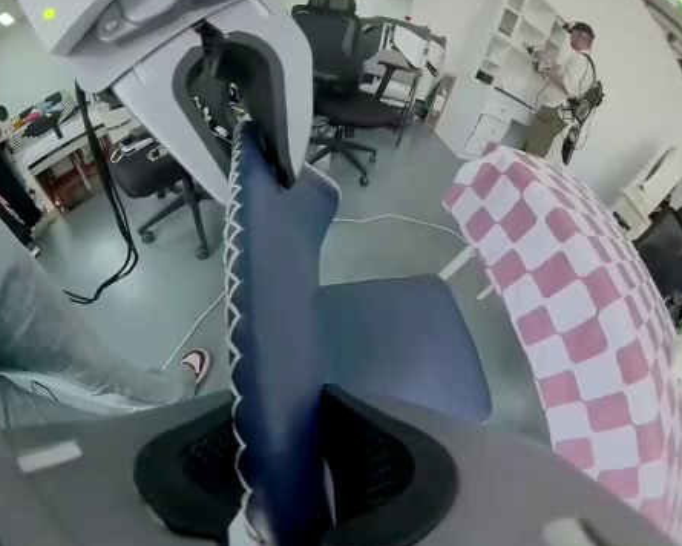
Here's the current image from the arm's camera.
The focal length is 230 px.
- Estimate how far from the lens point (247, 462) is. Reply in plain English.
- The z-distance from the camera to point (247, 462) is 0.060 meters.
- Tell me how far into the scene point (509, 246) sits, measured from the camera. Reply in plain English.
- Seen from the camera, point (509, 246) lies at a depth of 0.478 meters.
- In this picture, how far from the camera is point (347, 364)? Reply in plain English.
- The distance from the camera to point (347, 364) is 0.482 meters.
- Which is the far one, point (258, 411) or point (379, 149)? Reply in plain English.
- Of point (258, 411) and point (379, 149), the more remote from the camera is point (379, 149).
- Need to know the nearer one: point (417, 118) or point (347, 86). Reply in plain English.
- Comparing point (417, 118) and point (347, 86), the smaller distance from the camera belongs to point (347, 86).
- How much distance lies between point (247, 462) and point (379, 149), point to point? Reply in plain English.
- Between point (247, 462) and point (379, 149), the distance is 2.098 meters.
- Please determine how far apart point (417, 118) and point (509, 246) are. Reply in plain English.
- Point (509, 246) lies at a distance from point (417, 118) of about 2.769 meters.
